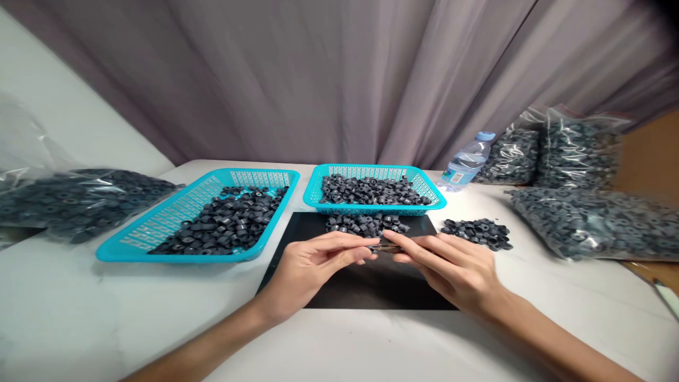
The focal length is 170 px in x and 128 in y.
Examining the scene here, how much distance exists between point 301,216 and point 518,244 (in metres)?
0.432

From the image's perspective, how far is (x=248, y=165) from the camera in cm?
58.0

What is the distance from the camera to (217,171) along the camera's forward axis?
16.53 inches

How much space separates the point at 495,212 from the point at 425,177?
19.5 centimetres

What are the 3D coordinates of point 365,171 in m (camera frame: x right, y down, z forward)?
(0.071, -0.069, 0.461)

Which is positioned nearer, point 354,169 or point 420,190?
point 420,190

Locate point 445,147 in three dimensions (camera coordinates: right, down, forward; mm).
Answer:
(314, -170, 480)

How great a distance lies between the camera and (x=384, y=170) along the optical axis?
45.9 cm

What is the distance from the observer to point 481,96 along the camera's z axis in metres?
0.361

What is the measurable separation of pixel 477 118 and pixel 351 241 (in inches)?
19.85

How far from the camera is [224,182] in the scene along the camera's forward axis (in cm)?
43.6

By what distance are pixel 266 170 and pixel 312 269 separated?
0.343m

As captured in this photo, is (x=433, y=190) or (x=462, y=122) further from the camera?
(x=462, y=122)

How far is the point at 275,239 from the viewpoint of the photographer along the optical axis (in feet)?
1.027

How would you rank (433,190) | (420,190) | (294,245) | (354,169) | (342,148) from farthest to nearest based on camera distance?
(342,148)
(354,169)
(420,190)
(433,190)
(294,245)

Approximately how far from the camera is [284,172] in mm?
429

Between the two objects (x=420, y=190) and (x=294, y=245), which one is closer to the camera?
(x=294, y=245)

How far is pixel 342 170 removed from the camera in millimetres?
460

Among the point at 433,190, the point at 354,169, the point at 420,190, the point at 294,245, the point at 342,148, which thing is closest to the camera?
the point at 294,245

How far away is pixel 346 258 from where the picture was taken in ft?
0.605

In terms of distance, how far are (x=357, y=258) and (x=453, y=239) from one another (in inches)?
4.29

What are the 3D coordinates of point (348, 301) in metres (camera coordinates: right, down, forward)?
(0.013, 0.196, 0.226)

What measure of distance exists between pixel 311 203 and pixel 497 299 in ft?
0.976
